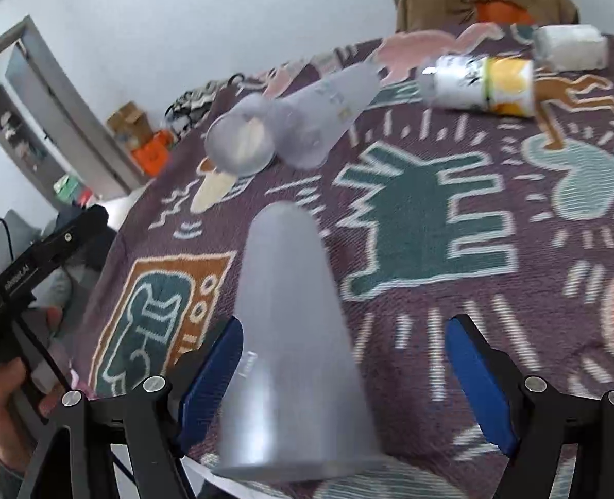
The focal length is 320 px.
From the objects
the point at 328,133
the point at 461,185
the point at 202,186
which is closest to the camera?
the point at 461,185

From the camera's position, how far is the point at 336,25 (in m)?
1.417

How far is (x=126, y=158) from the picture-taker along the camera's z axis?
2.457m

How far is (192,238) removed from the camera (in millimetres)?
360

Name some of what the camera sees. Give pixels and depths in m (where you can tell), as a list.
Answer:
- patterned woven cloth (441,211): 0.235 m
- white roll (569,47): 0.231 m
- yellow-labelled bottle (482,88): 0.249 m
- tall frosted grey cup (286,345)

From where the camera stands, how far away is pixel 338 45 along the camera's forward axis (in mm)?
1516

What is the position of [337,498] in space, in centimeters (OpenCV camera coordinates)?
(1.3, 14.7, 14.4)

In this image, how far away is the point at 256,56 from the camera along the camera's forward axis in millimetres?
1671

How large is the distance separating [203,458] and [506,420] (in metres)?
0.217

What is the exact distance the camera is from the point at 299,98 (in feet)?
0.955

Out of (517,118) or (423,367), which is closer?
(423,367)

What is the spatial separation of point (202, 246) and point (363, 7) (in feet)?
5.345

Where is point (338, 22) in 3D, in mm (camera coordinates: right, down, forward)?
(139, -1230, 1402)

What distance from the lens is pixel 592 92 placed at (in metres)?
0.229

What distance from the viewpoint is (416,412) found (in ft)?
0.522

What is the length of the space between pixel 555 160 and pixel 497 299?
0.498ft

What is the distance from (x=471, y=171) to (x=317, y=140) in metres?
0.153

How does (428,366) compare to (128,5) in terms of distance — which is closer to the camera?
(428,366)
